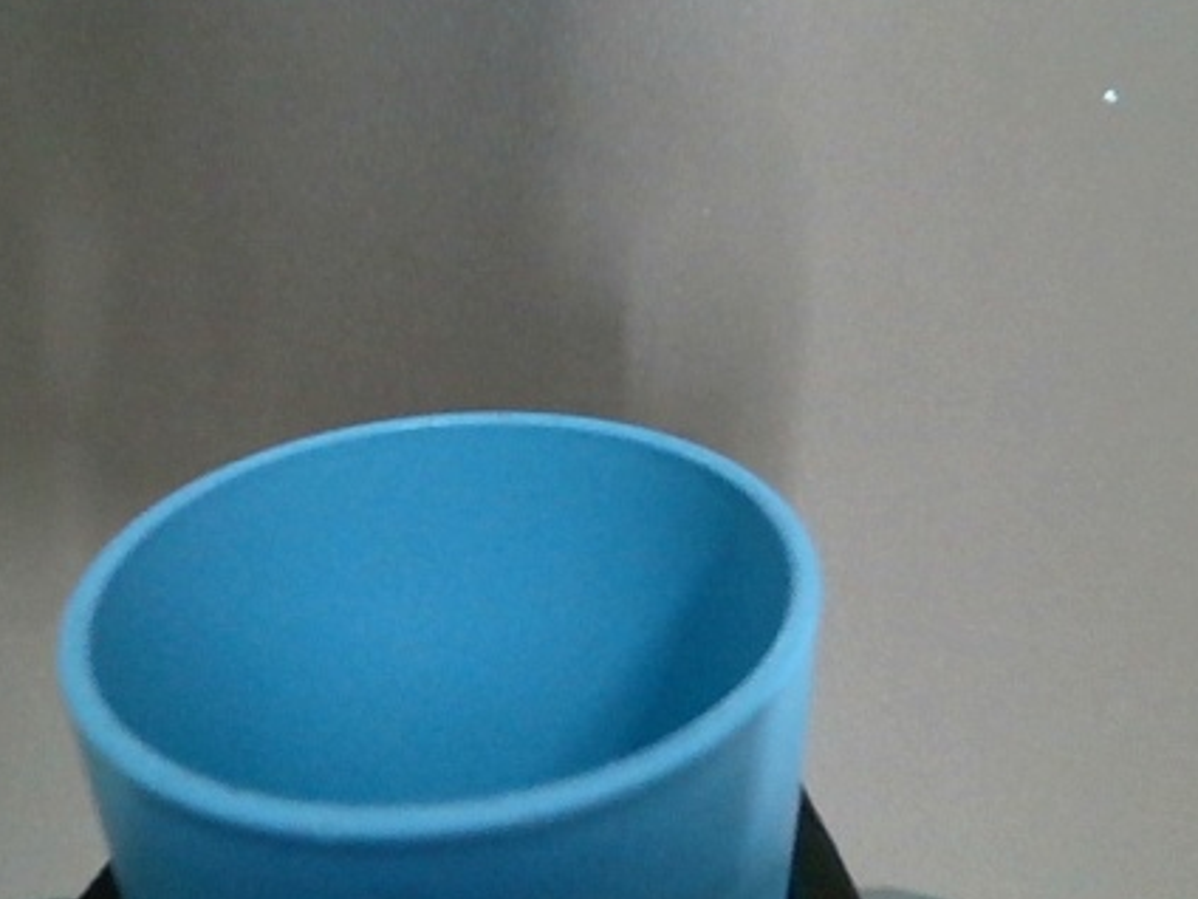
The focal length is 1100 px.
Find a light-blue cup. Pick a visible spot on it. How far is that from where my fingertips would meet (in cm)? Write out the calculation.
Where the fingertips would meet: at (488, 818), depth ≈ 16.4 cm
Light-blue cup: at (436, 696), depth ≈ 15.3 cm
Forward = object depth − fingertip depth = 15.3 − 16.4 = -1.1 cm
Right of the fingertips ≈ -0.7 cm
Down from the fingertips ≈ -2.1 cm
Straight-line distance = √(forward² + right² + down²) = √((-1.1)² + (-0.7)² + (-2.1)²) = 2.5 cm
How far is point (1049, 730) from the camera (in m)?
0.202
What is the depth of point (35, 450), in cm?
18.0
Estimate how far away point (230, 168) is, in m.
0.176
